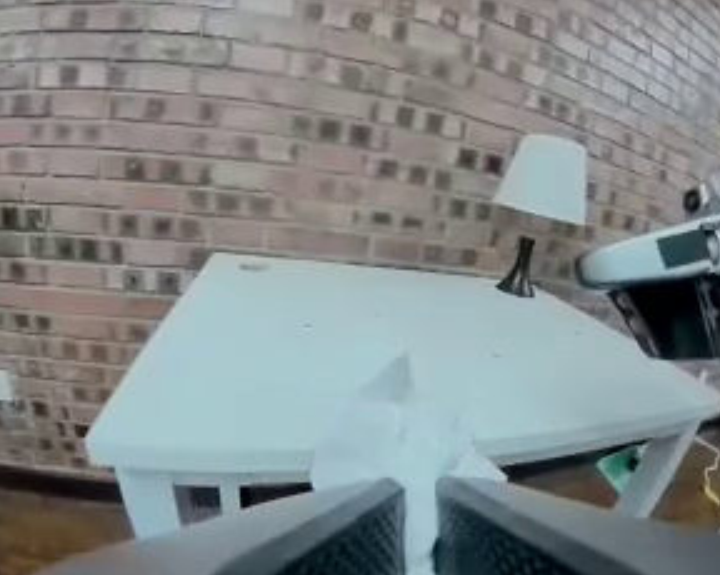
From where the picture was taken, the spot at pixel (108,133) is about 69.8 centimetres away.
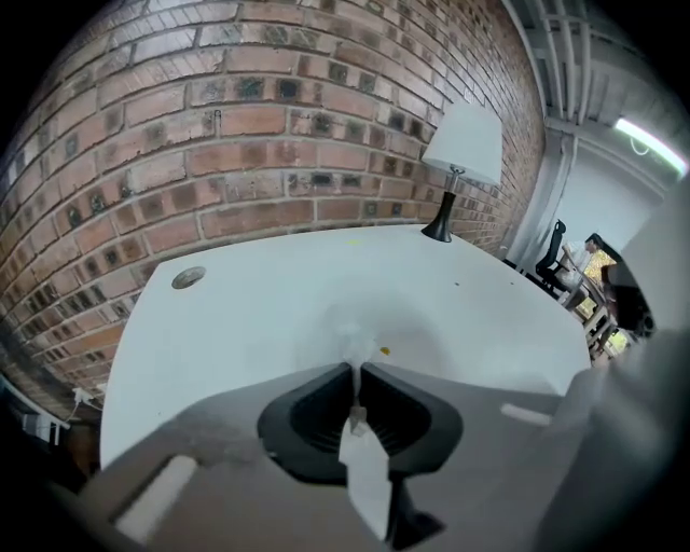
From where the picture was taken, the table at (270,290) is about 19.3 centimetres away.
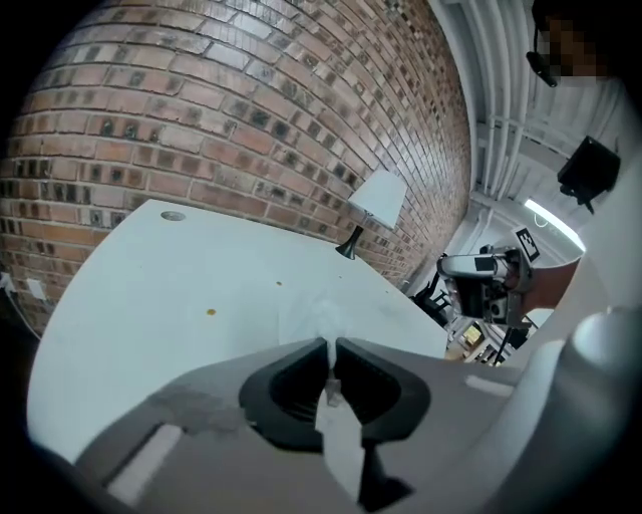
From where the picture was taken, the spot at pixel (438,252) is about 259.4 centimetres away.
